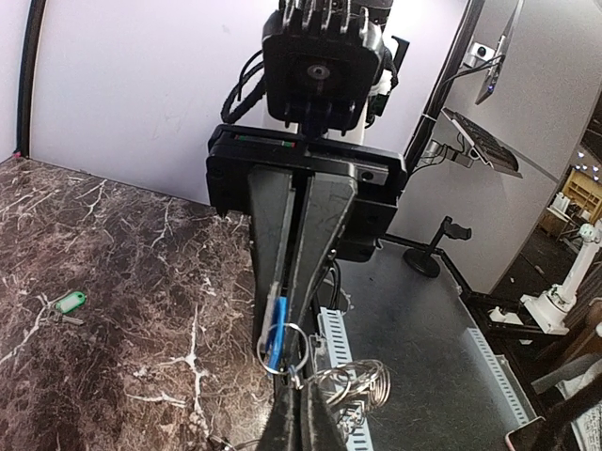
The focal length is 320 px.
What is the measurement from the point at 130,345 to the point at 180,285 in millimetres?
144

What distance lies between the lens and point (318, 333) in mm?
496

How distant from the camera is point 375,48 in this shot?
3.08 inches

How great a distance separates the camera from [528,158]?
1.010m

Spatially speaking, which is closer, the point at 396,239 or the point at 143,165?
the point at 143,165

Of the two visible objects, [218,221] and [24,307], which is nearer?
[24,307]

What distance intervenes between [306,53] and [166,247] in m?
0.532

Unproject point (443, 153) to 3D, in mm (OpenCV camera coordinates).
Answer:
(386, -188, 756)

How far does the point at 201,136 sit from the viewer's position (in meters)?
0.720

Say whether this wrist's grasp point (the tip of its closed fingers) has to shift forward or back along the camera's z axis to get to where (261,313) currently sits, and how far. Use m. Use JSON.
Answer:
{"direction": "forward", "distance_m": 0.031}

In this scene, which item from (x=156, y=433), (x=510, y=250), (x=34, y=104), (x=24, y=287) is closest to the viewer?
(x=156, y=433)

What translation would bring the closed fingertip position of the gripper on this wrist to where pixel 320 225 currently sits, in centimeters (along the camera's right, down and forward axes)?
(0.8, -5.5, 4.0)

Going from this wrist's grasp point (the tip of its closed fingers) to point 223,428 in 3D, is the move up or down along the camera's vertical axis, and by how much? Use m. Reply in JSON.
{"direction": "down", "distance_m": 0.176}

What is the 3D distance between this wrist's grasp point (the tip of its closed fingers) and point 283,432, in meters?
0.026

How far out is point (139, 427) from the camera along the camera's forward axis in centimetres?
27.4

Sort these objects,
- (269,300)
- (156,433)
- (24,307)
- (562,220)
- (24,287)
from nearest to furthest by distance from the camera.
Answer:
(269,300) → (156,433) → (24,307) → (24,287) → (562,220)

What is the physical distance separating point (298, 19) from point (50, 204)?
0.659 meters

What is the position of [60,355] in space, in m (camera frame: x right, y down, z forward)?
(-0.284, 0.157, 0.301)

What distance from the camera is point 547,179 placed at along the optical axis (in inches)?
41.91

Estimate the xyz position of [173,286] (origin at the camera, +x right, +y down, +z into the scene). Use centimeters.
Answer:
(-18.9, 9.4, 48.0)

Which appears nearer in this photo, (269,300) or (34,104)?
(269,300)

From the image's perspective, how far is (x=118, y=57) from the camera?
601 millimetres

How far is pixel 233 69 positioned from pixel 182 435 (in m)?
0.677

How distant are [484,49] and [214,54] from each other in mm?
631

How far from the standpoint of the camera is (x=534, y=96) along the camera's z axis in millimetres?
885

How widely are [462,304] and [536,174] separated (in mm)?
774

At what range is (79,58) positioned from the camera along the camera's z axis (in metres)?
0.587
